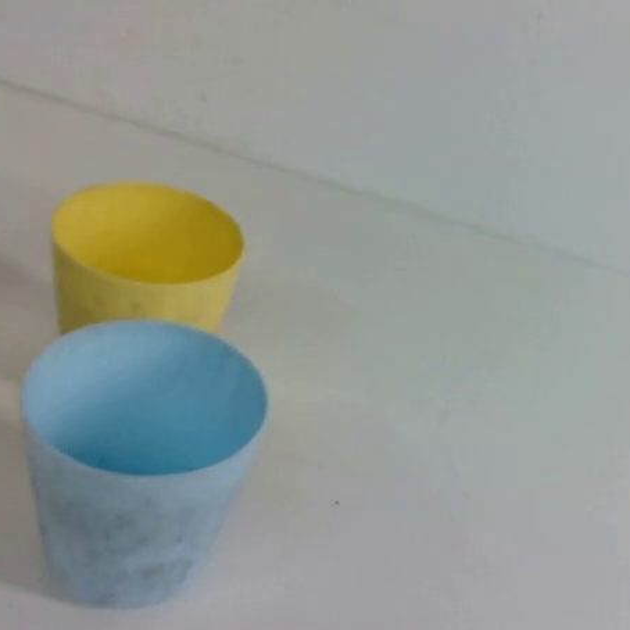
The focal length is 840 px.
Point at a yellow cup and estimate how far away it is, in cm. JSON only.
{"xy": [149, 250], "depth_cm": 38.5}
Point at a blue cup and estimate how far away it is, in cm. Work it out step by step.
Pixel: (146, 410)
Edge pixels: (145, 321), (145, 604)
Size in pixels = 604 - 321 = 283 px
Real size ≈ 10.0 cm
Depth = focal length · real size / size in pixels = 840 · 10.0 / 283 = 29.7 cm
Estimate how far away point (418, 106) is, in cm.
55.4
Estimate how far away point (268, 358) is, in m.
0.434
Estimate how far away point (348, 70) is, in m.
0.545
